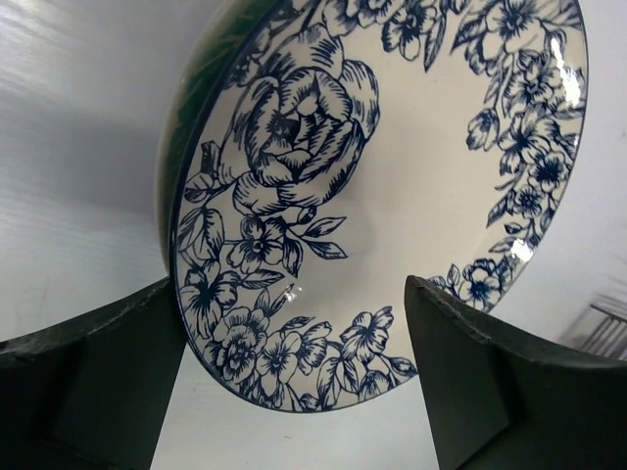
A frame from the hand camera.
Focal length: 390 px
> What's the range from the camera to the point at (147,32)? Report lengths in centimeters. Just the number.
12.8
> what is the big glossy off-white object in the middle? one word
plate
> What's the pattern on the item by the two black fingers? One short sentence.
It has dark blue flowers and leaves around its edge.
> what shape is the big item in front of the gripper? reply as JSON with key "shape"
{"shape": "round"}
